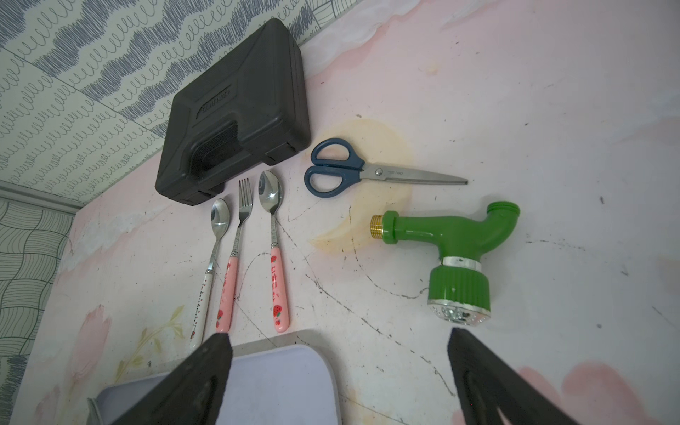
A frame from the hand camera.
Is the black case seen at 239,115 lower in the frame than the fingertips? no
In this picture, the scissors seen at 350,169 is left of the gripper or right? right
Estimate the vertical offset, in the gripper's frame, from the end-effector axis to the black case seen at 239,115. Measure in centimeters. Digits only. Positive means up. 5.3
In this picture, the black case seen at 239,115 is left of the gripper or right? left
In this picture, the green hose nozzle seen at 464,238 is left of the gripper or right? right
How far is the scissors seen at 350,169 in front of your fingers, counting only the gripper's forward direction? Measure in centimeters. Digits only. 18.7
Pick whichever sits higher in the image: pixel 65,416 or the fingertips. the fingertips
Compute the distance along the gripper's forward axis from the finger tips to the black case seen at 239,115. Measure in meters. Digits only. 0.242
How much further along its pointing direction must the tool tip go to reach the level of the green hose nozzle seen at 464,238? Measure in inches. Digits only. 3.2
